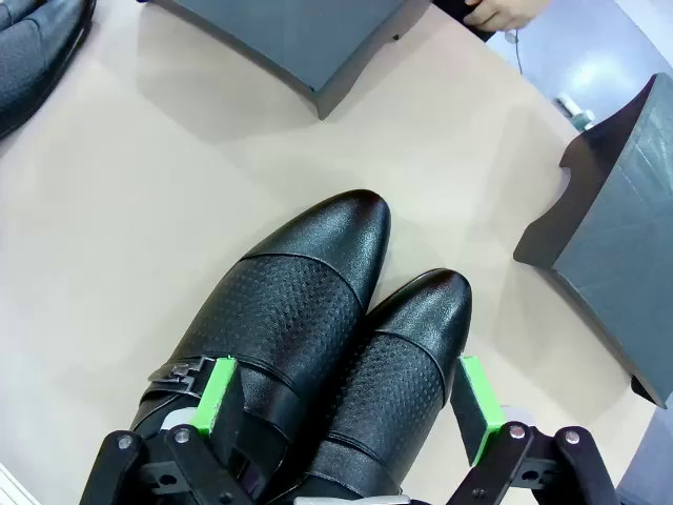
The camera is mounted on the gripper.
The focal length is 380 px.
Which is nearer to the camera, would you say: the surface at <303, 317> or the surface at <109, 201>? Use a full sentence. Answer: For the surface at <303, 317> versus the surface at <109, 201>, closer to the camera is the surface at <303, 317>.
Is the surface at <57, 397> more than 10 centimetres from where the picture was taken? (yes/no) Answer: yes
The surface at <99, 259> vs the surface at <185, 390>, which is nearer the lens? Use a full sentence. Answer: Of the two, the surface at <99, 259> and the surface at <185, 390>, the one nearest the camera is the surface at <185, 390>.
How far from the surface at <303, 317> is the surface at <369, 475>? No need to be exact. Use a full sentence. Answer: The 3D distance between the surface at <369, 475> and the surface at <303, 317> comes to 9 centimetres.
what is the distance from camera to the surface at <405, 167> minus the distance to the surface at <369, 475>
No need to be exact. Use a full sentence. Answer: The depth offset of the surface at <405, 167> relative to the surface at <369, 475> is 12 centimetres.
